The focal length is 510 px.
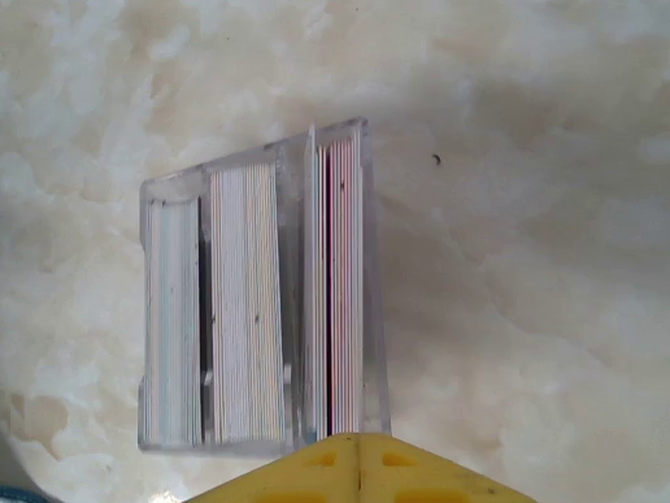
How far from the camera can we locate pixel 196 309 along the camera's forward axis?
0.558ft

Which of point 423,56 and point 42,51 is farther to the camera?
point 42,51

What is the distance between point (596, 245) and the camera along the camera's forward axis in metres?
0.188

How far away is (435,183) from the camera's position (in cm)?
21.3

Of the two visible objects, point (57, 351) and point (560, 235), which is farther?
point (57, 351)

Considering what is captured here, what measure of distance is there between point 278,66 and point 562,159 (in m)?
0.138

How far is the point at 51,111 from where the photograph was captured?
296 mm

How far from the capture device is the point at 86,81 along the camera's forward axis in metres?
0.290

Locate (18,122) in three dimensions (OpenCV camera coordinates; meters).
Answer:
(-0.182, -0.074, 0.303)

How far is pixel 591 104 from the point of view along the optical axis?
0.647 ft

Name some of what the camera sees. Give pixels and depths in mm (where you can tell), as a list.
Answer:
- credit cards [247, 300]: 159 mm
- clear rack [152, 196]

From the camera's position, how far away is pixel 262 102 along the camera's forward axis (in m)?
0.249

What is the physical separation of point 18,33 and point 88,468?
0.255 meters

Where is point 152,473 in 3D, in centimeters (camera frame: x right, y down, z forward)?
(-8.4, 10.2, 23.5)

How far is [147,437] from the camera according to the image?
0.170 m

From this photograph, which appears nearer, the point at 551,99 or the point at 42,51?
the point at 551,99

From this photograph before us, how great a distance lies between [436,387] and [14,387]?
0.220 meters

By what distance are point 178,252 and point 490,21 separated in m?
0.160
